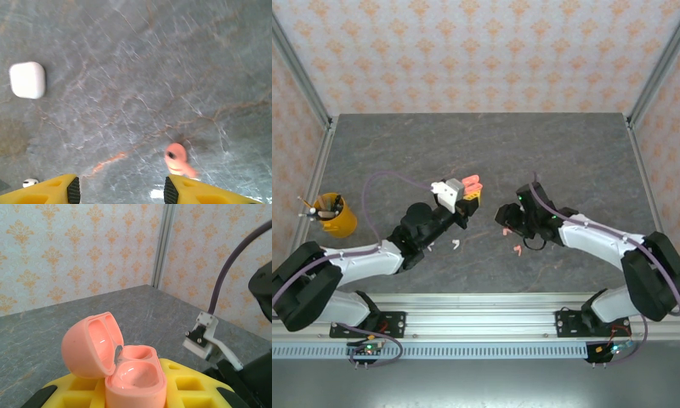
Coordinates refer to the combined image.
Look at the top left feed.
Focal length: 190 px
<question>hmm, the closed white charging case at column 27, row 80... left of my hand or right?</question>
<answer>left</answer>
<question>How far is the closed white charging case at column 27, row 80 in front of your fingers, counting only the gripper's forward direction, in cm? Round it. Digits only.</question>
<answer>15</answer>
